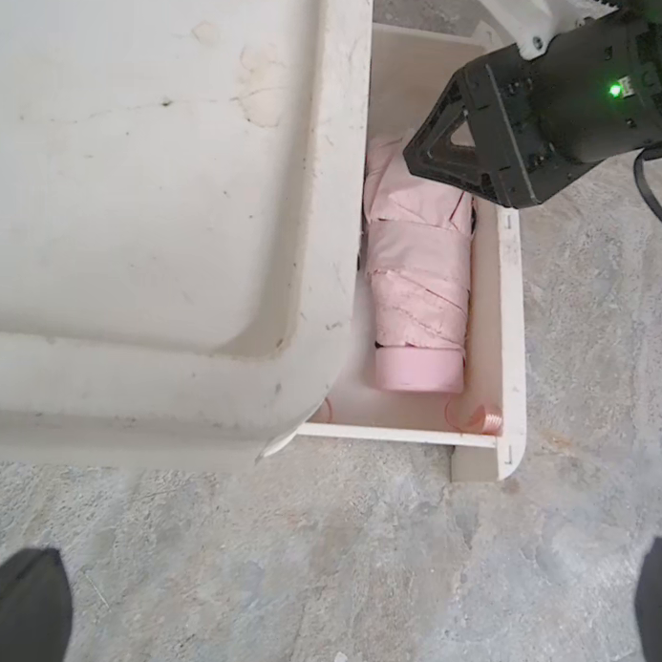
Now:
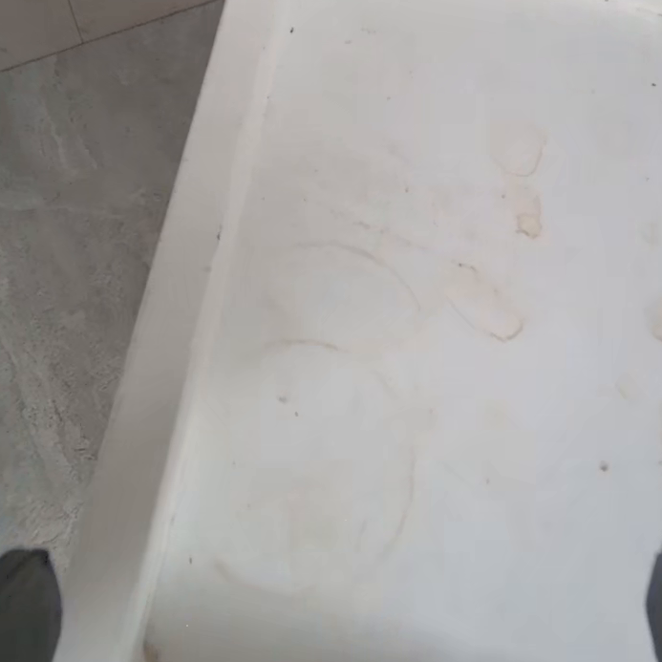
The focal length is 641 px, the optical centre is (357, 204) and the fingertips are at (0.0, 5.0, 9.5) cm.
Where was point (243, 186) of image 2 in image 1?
out of view
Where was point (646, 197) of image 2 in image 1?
out of view
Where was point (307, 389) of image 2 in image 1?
out of view
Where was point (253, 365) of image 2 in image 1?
out of view
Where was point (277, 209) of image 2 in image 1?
out of view
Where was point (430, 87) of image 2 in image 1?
out of view
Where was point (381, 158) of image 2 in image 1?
out of view
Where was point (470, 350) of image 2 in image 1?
[20, 1]
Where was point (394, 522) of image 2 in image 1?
out of view
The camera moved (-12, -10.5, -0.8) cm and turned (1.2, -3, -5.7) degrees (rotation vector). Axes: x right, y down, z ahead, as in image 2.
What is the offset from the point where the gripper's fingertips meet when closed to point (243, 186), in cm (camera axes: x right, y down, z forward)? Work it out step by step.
Same point in image 1: out of view, so can't triangulate
Estimated depth: about 20.4 cm
Right of the camera = (x - centre x) * depth / focal length = (243 - 357) * 20.4 / 641 = -3.6 cm
Down from the camera = (y - centre y) * depth / focal length = (186 - 204) * 20.4 / 641 = -0.6 cm
From the fingertips = (right, down, depth) - fingertips = (-3.6, -0.6, 20.4) - (0.0, 5.0, 9.5) = (-3.6, -5.6, 10.9) cm
Would closing now pinch that exact spot? no
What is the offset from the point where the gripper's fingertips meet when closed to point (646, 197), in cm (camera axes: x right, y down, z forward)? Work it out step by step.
Same point in image 1: out of view, so can't triangulate
Estimated depth: about 23.7 cm
Right of the camera = (x - centre x) * depth / focal length = (646 - 357) * 23.7 / 641 = 10.7 cm
Down from the camera = (y - centre y) * depth / focal length = (197 - 204) * 23.7 / 641 = -0.3 cm
From the fingertips = (right, down, depth) - fingertips = (10.7, -0.3, 23.7) - (0.0, 5.0, 9.5) = (10.7, -5.3, 14.2) cm
Would closing now pinch that exact spot? no
